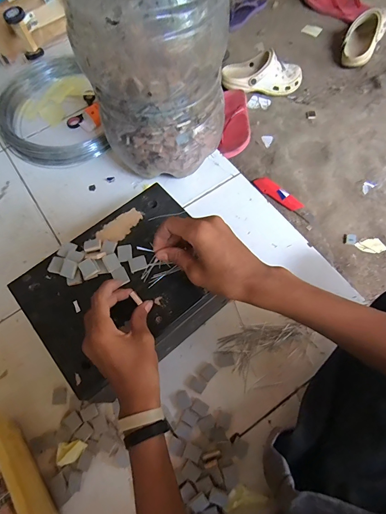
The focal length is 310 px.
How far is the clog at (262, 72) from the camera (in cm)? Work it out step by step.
Edges: (221, 72), (301, 72)
Real size: about 23.7 cm
Apparent size = 301 - 221 = 80 px
Distance = focal length * real size / apparent size = 310 * 23.7 / 80 = 91.8 cm
